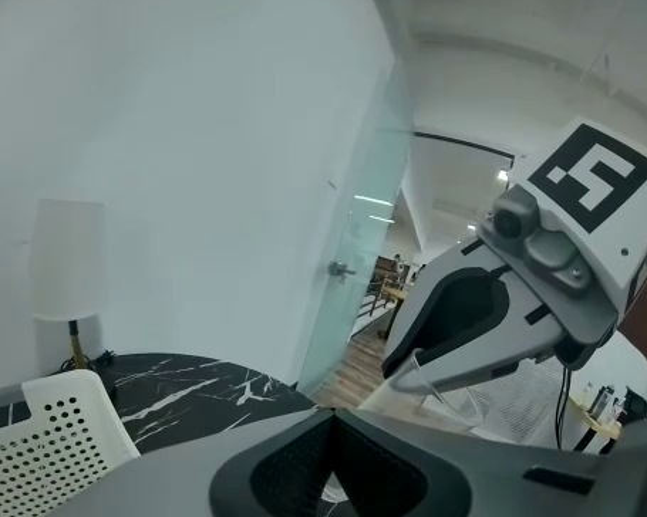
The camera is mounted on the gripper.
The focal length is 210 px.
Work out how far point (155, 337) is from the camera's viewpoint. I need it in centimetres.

about 49.3 cm

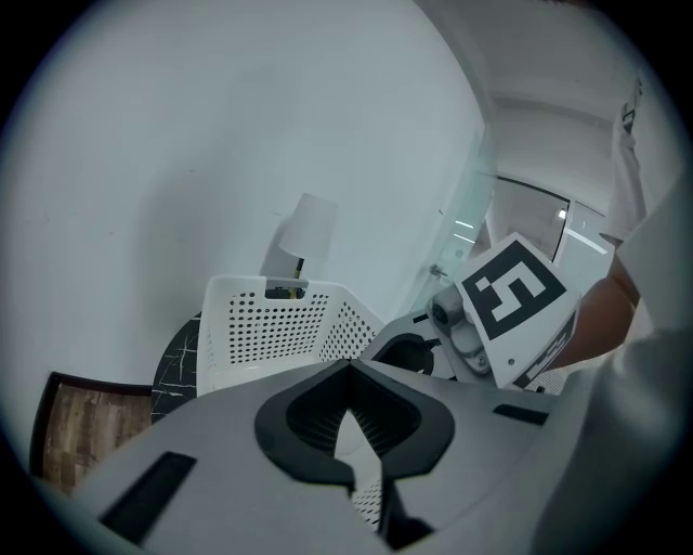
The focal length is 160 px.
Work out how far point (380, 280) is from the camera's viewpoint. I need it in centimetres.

about 98.0 cm

